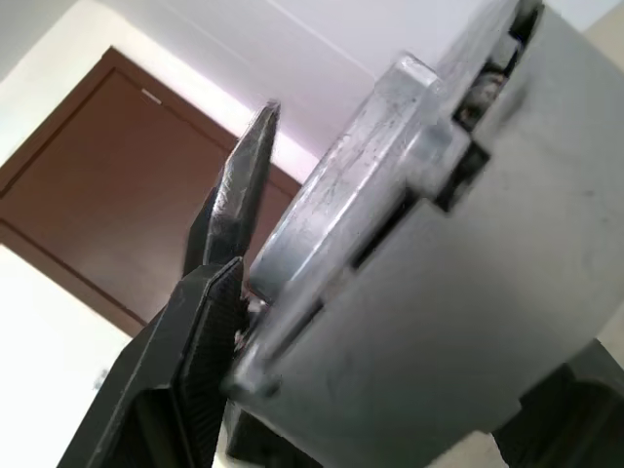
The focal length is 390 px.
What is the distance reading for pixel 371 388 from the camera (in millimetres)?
61

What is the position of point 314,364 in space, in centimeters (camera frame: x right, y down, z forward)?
(0.1, 2.0, 6.2)

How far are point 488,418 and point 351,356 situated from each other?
0.082ft

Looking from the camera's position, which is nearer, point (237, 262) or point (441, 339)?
point (441, 339)

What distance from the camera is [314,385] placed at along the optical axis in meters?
0.06

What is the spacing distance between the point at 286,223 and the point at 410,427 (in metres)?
0.04

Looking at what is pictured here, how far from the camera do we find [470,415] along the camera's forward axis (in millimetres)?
62

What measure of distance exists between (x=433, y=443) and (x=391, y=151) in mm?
48

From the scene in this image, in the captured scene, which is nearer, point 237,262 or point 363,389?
point 363,389

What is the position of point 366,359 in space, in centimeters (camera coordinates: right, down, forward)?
(0.9, 1.9, 6.1)

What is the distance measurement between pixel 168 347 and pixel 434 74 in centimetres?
7.0

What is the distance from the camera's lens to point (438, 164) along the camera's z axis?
0.06 m

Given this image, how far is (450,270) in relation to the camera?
2.33 inches

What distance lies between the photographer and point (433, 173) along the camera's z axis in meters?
0.06

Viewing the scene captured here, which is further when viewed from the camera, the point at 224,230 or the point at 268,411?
the point at 224,230

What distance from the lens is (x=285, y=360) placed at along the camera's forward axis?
6.3 cm

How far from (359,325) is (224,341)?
29 mm

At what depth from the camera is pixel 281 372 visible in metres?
0.06

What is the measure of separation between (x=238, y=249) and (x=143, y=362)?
0.132 feet

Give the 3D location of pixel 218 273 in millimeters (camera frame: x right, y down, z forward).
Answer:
(-18, 7, 79)

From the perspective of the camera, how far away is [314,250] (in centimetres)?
7.1
